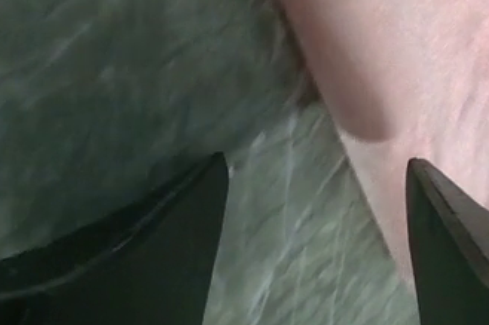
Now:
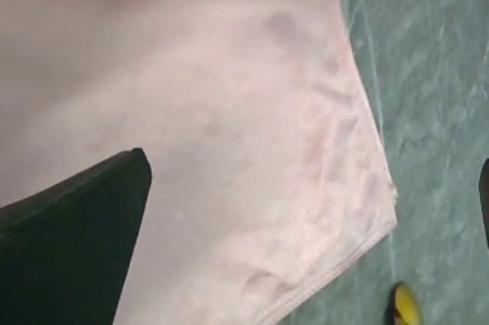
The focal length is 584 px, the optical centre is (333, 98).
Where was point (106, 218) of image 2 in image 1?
on the gripper
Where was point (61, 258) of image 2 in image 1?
on the gripper
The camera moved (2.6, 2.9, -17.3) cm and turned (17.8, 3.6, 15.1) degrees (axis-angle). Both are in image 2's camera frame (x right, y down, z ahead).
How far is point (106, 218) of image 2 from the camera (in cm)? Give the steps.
Match in image 1: it moves with the camera, so can't triangulate
Depth ≈ 12.4 cm
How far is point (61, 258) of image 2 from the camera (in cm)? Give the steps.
Match in image 1: it moves with the camera, so can't triangulate
Depth ≈ 10.4 cm
